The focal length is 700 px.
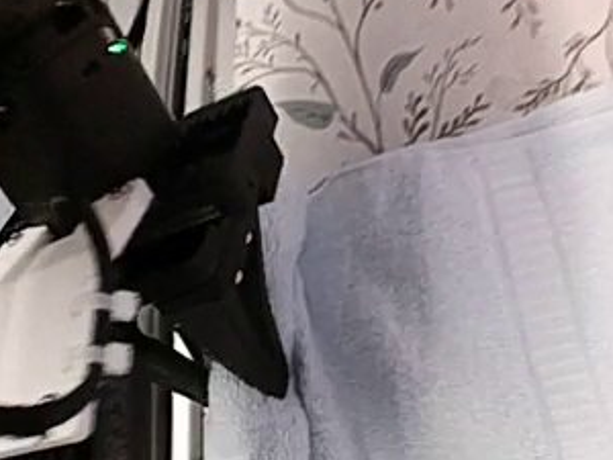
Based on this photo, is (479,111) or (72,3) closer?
(72,3)

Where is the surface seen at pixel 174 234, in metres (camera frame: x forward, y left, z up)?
(0.182, 0.035, -0.001)

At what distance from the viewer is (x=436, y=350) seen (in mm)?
262

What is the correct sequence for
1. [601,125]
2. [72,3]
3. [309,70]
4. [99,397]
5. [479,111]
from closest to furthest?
[99,397], [72,3], [601,125], [479,111], [309,70]

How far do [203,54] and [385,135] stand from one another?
11.7 centimetres

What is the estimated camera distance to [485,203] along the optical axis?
277mm

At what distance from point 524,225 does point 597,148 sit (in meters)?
0.05

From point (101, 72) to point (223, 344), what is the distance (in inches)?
3.51

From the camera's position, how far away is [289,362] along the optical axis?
10.65 inches

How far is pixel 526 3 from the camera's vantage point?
0.31 metres

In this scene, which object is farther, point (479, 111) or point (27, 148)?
point (479, 111)

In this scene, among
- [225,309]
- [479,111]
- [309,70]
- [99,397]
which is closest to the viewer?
[99,397]

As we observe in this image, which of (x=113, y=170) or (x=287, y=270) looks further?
(x=287, y=270)

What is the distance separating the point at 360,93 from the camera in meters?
0.32

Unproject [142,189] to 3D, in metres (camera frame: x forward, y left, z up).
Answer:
(0.185, 0.044, 0.011)

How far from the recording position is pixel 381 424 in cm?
25.5

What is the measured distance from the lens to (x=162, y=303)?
0.19m

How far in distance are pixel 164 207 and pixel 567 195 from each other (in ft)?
0.55

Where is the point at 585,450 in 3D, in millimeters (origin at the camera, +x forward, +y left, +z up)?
(229, -101, -78)

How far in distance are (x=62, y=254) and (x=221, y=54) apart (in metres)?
0.21

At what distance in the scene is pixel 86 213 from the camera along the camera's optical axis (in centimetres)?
17.8

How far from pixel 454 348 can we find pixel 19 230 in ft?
0.53

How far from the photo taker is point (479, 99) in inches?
11.63
